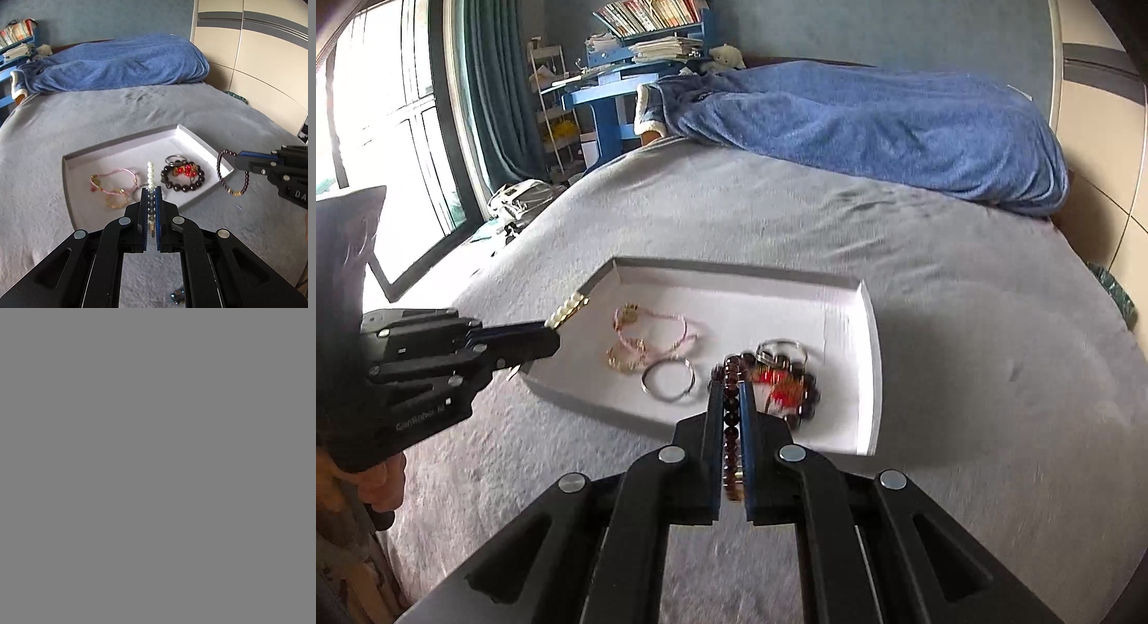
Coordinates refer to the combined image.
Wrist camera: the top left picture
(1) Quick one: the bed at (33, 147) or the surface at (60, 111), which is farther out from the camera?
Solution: surface at (60, 111)
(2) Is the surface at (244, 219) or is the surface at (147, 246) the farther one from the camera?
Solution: surface at (244, 219)
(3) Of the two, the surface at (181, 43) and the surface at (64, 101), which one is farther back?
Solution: surface at (181, 43)
